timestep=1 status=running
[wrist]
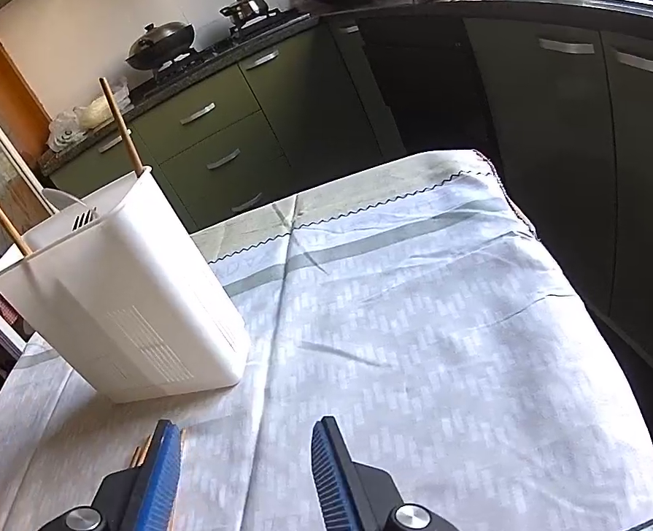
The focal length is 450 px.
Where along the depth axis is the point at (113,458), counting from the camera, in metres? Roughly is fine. 0.29 m
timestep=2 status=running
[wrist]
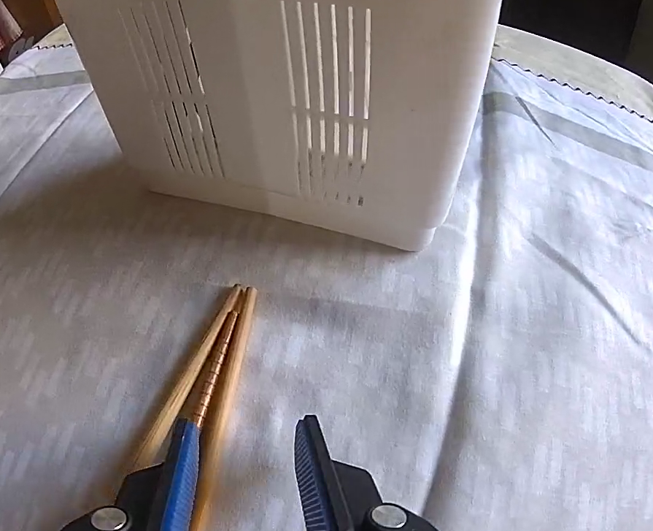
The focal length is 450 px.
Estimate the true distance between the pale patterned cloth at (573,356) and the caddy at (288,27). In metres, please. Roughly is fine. 0.15 m
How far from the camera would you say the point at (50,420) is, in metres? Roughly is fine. 0.13 m
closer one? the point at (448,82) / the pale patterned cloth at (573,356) the point at (448,82)
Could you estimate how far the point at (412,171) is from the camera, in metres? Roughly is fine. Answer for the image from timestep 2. 0.14 m
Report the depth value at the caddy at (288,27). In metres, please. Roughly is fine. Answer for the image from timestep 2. 0.11 m
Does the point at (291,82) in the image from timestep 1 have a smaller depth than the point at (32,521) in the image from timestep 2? no
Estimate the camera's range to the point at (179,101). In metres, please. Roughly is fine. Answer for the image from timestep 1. 1.60 m
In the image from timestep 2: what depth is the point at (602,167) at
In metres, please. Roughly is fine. 0.22 m
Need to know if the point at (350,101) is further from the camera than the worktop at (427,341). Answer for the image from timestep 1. yes
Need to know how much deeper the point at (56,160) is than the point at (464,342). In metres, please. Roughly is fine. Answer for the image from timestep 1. 1.24 m
